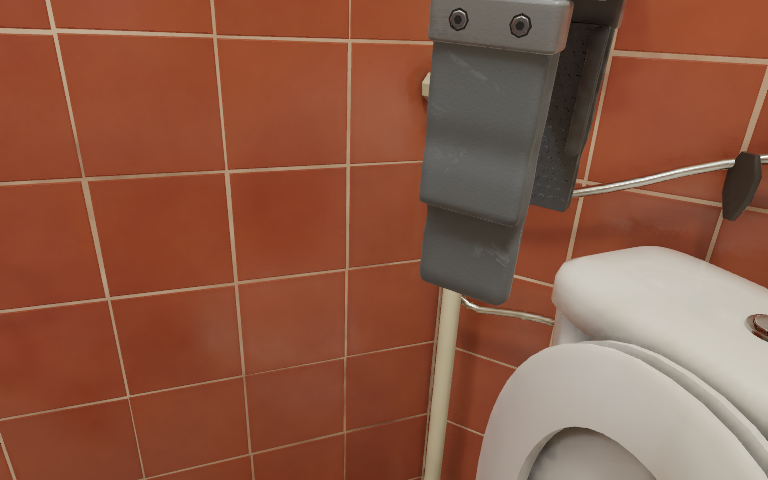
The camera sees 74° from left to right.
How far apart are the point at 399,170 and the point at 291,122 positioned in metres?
0.160

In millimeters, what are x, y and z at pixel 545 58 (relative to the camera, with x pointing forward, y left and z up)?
(115, -37, 41)

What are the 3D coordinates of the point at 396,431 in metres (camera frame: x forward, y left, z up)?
(0.881, -0.022, -0.333)

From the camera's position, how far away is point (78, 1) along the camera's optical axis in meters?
0.498

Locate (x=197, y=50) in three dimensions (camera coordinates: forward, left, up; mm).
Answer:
(550, 203, 206)

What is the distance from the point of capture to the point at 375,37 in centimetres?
60.8

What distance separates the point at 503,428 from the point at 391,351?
0.285m

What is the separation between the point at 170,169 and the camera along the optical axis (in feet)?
1.928

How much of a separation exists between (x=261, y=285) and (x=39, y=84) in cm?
33.4

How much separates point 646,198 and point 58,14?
66.6 cm

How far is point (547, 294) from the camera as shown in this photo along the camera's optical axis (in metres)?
0.709

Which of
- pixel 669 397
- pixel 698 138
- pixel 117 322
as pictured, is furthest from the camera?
pixel 117 322

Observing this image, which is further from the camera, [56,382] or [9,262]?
[56,382]

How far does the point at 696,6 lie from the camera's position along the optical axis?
0.523 m

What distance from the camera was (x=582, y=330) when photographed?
0.490 meters

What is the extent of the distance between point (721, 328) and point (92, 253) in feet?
2.122

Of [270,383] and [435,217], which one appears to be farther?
[270,383]

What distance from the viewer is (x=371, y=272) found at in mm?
736

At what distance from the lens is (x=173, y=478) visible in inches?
29.93

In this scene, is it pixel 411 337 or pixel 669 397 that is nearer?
pixel 669 397

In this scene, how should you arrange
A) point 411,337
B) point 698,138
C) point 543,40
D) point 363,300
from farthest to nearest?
1. point 411,337
2. point 363,300
3. point 698,138
4. point 543,40

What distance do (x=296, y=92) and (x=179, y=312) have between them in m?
0.321

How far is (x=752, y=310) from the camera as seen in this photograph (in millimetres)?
442
